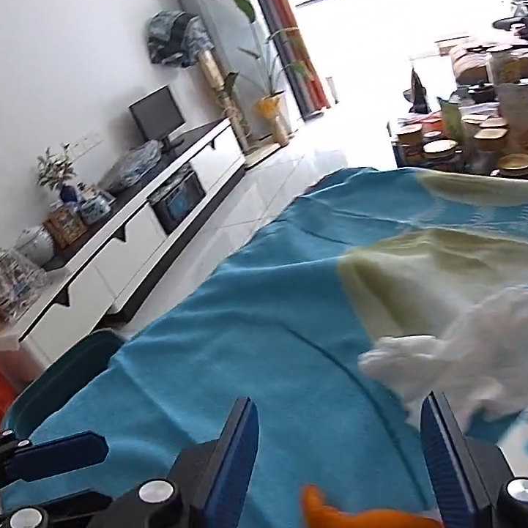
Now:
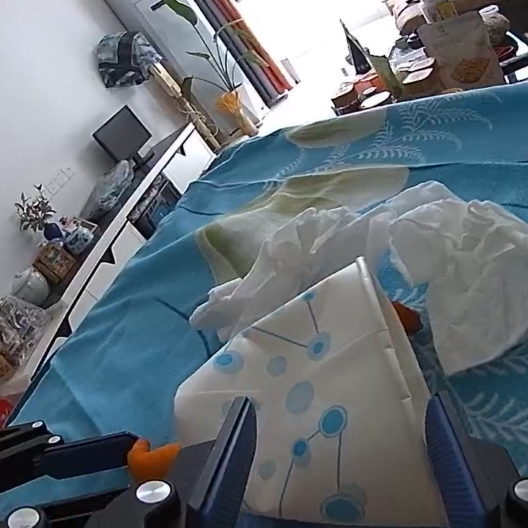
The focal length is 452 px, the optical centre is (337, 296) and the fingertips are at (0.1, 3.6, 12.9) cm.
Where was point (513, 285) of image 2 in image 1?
out of view
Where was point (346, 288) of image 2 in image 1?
out of view
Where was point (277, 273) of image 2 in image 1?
[482, 341]
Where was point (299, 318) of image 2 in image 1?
out of view
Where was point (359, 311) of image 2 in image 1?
out of view
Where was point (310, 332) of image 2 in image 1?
out of view
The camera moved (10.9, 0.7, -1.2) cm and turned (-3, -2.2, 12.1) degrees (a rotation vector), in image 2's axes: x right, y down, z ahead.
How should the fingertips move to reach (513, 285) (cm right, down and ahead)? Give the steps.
Match in image 1: out of view, so can't triangulate
Depth by eye ≈ 14.8 cm
Right of the camera ≈ 6.1 cm
Down from the camera ≈ -0.4 cm
From the fingertips = (right, down, depth) - fingertips = (6.1, -0.4, 14.8) - (0.1, 3.6, 12.9) = (6.0, -4.0, 1.9) cm
Would the fingertips close on that exact spot? no
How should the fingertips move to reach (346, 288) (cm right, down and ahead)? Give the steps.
Match in image 1: out of view, so can't triangulate
Depth by eye ≈ 14.8 cm
Right of the camera = (x - centre x) × depth / focal length = (346 - 337) × 14.8 / 452 = 0.3 cm
Down from the camera = (y - centre y) × depth / focal length = (288 - 296) × 14.8 / 452 = -0.3 cm
From the fingertips = (right, down, depth) - fingertips = (0.3, -0.3, 14.8) - (0.1, 3.6, 12.9) = (0.2, -3.9, 1.9) cm
Would the fingertips close on that exact spot? no
